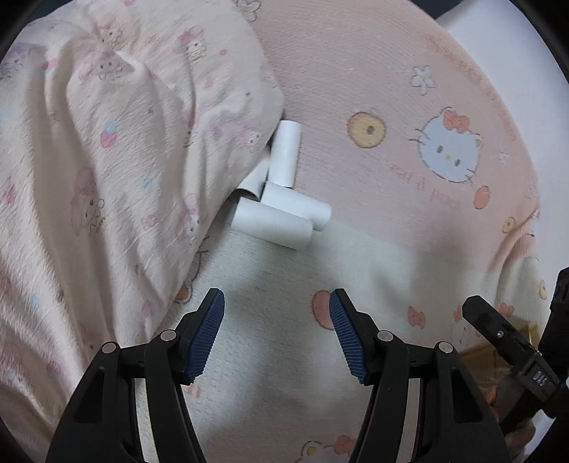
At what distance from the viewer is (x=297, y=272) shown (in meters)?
0.285

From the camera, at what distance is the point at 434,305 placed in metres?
0.358

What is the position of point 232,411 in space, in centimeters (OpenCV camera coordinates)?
(-5.3, 18.0, 17.0)

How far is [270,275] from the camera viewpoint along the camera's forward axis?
269 millimetres

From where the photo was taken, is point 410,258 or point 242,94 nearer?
point 242,94

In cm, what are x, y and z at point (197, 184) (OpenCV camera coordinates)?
(-7.8, -4.9, 18.6)

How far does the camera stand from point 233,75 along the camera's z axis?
210mm

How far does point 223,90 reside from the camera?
20.8 centimetres

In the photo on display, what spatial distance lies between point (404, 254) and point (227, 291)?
34.2 centimetres

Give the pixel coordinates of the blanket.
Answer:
[391, 107]

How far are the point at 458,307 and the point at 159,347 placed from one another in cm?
60.2

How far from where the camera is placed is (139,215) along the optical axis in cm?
13.6

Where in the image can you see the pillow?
(125, 142)

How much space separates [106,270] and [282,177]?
0.269 meters

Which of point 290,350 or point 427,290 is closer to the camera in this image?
point 290,350

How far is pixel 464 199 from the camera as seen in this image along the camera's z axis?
387mm

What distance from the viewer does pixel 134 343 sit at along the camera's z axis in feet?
0.406

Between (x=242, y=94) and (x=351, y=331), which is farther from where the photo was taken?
(x=242, y=94)

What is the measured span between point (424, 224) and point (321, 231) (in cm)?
26.6
